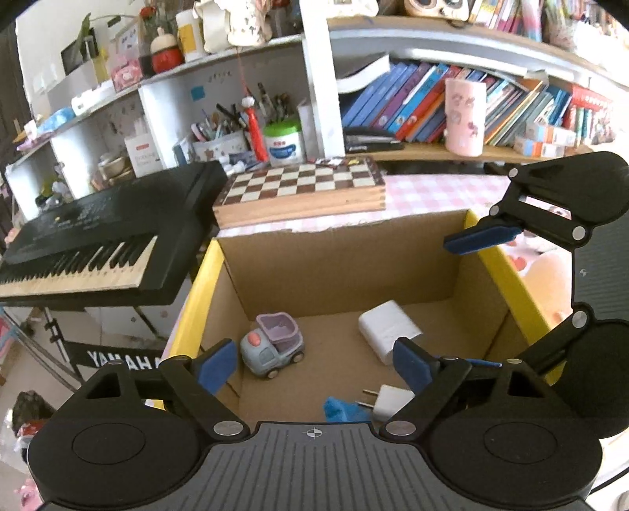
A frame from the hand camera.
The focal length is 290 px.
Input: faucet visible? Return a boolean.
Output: False
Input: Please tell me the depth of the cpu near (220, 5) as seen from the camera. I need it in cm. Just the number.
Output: Cpu not found
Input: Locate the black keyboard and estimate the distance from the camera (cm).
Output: (102, 240), 49.1cm
